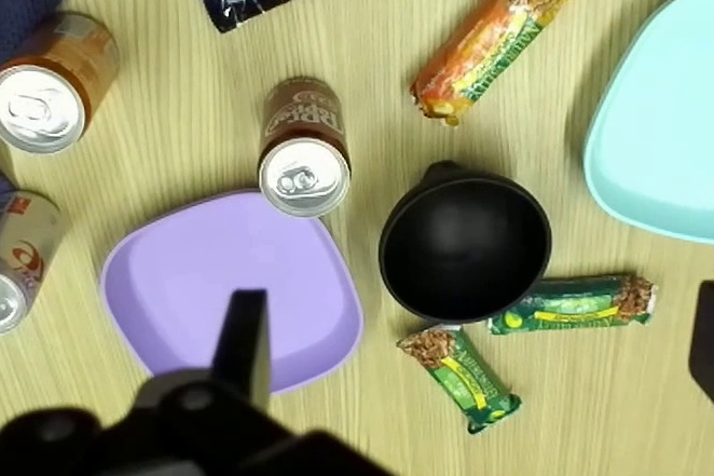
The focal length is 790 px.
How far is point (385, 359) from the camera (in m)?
0.673
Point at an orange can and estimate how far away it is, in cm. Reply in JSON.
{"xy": [52, 86], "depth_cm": 43.5}
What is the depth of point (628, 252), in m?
0.625
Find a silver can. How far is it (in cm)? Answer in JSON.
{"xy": [3, 259], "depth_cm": 50.3}
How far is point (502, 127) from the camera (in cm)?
56.6
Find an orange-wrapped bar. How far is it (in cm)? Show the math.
Pixel: (494, 38)
Edges: (467, 18), (514, 61)
Span in the image = sqrt((514 - 467)**2 + (61 - 18)**2) = 64 px
True span ~ 4.1 cm
Distance from the camera = focal length * true span / span in the image = 790 * 4.1 / 64 = 50.6 cm
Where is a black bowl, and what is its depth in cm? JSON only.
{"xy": [465, 247], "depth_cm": 60.7}
